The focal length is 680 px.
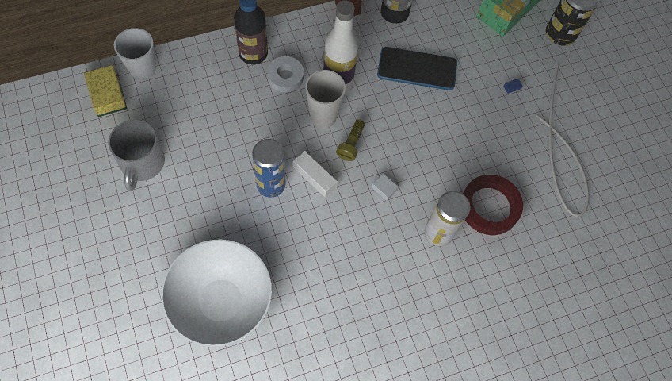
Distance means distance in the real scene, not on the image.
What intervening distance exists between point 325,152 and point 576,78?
53.6cm

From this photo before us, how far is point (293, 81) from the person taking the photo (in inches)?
51.43

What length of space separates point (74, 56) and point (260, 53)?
127.0 centimetres

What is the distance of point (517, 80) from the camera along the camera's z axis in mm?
1343

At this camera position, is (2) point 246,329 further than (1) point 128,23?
No

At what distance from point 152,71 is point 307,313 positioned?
1.815 feet

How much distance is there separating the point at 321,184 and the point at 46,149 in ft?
1.672

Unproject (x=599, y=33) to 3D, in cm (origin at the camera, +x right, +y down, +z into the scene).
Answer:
(54.9, -32.6, 141.3)

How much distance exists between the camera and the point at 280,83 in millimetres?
1303

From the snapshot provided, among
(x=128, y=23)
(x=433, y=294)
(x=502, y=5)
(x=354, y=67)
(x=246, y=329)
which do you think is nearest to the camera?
(x=246, y=329)

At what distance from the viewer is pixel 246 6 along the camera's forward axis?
1200mm

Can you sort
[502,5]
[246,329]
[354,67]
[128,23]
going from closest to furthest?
[246,329]
[354,67]
[502,5]
[128,23]

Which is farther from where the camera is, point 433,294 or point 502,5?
point 502,5

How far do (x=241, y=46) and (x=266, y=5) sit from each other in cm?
121.8

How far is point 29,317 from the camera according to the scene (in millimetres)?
1122

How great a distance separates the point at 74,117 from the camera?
1273 millimetres

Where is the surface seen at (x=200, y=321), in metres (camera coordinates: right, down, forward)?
(-0.226, 0.218, 1.127)

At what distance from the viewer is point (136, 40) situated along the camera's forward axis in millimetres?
1282

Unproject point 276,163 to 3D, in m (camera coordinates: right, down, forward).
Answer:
(-0.097, -0.043, 1.111)

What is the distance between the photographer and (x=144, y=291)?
3.770ft

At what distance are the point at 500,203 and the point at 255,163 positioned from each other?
460mm

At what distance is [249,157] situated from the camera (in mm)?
1258
